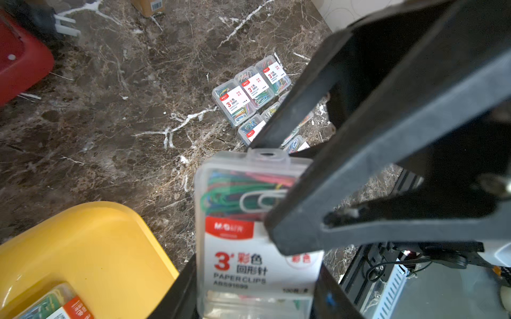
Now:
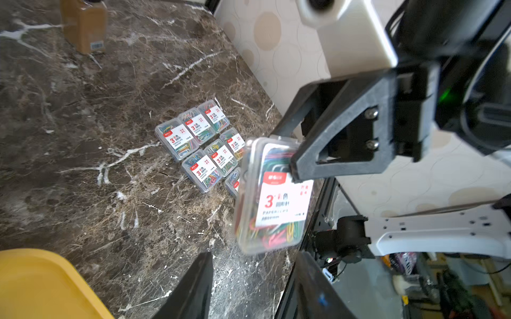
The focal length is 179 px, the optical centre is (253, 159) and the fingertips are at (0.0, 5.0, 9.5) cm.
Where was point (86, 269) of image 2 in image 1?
[158, 222]
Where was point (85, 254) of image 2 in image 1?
[157, 209]
